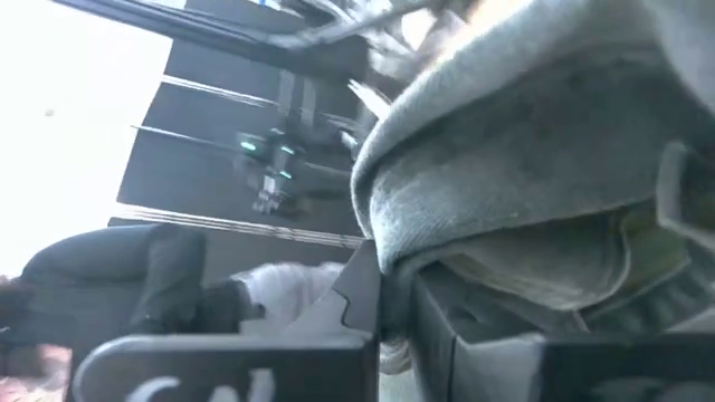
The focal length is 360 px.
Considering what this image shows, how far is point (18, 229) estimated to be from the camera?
208.7 cm

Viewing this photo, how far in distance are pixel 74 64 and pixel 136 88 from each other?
0.425m

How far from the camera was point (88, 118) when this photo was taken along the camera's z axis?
2.424 m

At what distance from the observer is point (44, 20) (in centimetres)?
252.6

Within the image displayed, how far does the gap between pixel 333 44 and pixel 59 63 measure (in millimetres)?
2816

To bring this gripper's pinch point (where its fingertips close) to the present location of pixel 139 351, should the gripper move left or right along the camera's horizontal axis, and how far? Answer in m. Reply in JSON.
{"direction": "left", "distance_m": 0.032}

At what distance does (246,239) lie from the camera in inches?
97.57

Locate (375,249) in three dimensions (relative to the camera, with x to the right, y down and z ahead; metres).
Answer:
(0.005, 0.012, 0.096)

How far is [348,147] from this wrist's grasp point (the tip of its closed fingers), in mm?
813

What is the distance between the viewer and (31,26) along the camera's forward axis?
2477mm

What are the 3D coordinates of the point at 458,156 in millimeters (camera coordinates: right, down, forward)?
(27, -12, 94)

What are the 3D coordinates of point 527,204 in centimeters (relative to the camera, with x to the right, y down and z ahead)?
(4.4, 0.0, 9.2)

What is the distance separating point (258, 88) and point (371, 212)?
306.4 centimetres

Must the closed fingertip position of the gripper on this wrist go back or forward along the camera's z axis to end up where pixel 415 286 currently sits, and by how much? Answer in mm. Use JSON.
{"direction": "back", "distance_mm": 27}

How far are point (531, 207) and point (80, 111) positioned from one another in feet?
10.080

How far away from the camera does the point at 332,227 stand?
2740 mm

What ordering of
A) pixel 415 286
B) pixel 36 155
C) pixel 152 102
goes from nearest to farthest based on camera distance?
pixel 415 286 → pixel 36 155 → pixel 152 102

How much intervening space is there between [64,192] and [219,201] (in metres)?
0.913

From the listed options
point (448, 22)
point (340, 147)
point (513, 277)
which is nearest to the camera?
point (513, 277)

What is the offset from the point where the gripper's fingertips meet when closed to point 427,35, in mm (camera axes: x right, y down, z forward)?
(123, -329, 559)

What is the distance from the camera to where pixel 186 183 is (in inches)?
97.21

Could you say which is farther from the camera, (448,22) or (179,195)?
(179,195)

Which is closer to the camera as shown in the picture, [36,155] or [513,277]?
[513,277]

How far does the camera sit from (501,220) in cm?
8.9

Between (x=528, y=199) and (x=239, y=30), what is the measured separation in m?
0.623

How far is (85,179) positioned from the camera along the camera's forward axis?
2.294 metres
